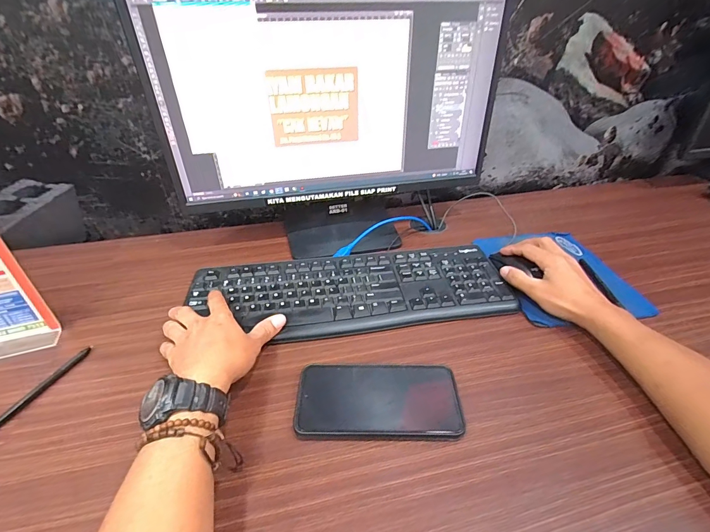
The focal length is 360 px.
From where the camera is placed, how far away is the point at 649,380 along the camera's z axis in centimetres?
34.8

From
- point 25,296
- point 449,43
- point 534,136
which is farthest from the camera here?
point 534,136

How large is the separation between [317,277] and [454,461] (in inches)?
11.26

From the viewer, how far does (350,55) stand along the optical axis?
0.487 m

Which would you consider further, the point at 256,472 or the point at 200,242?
the point at 200,242

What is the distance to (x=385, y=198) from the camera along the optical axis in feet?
2.460

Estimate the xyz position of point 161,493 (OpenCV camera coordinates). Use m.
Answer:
(-0.130, 0.152, 0.238)

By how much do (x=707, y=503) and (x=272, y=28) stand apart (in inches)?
25.70

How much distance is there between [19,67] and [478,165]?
0.708m

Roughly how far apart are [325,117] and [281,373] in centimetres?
36.4

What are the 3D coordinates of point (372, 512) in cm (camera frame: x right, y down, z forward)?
(1.4, 20.0, 28.8)

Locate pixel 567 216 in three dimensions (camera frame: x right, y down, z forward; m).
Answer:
(0.483, -0.113, 0.808)

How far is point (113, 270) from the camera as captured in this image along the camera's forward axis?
1.836 feet

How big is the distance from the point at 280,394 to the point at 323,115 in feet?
1.270

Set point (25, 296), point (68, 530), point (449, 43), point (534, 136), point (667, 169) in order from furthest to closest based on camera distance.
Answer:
point (667, 169), point (534, 136), point (449, 43), point (25, 296), point (68, 530)

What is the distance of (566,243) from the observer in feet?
1.977

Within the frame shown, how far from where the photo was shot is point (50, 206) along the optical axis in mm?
619

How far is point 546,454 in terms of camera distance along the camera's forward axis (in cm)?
32.4

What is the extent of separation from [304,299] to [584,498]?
1.133 feet

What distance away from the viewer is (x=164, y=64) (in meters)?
0.449

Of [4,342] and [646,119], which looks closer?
[4,342]

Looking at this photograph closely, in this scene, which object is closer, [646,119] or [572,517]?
[572,517]

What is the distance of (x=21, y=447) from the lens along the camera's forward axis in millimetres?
336
